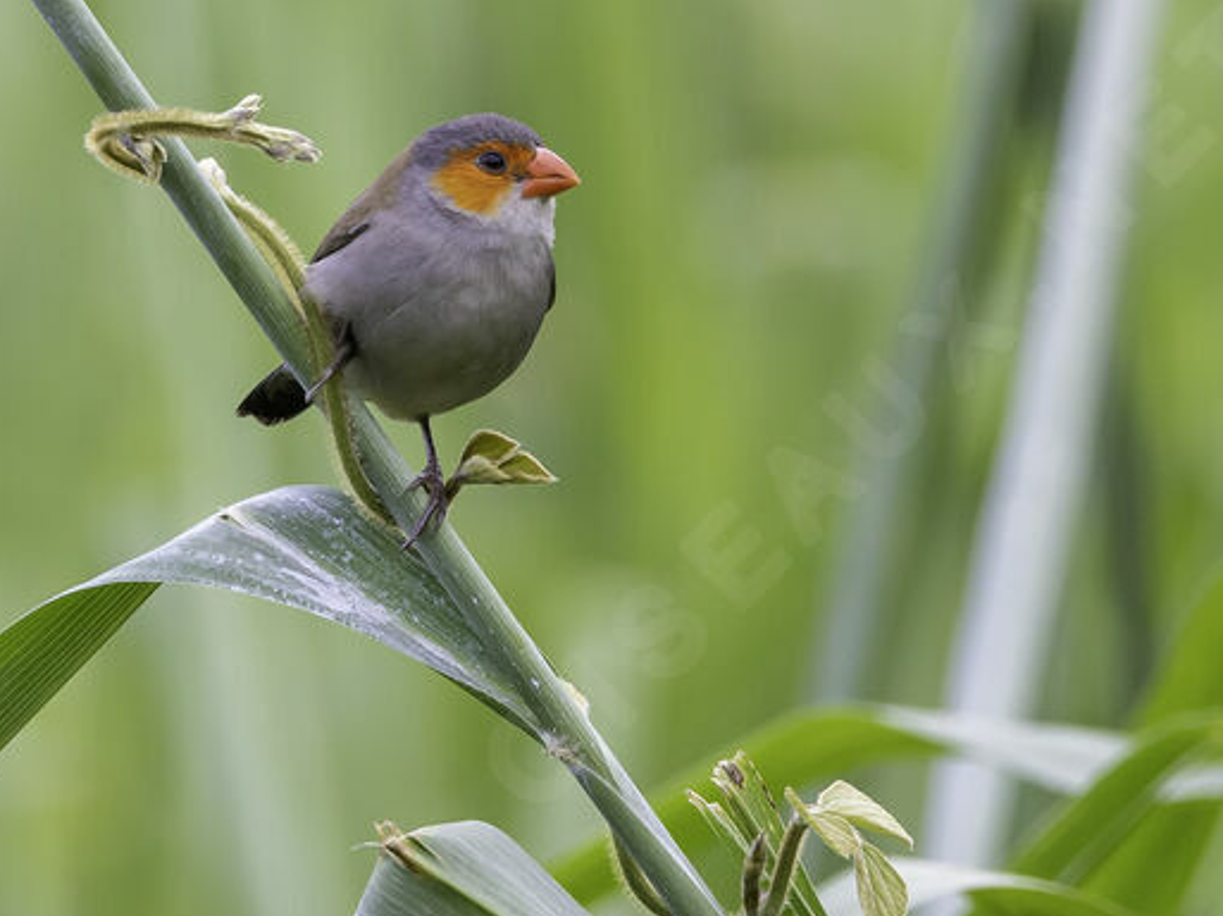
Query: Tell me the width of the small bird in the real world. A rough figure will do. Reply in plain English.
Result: Roughly 32 millimetres.
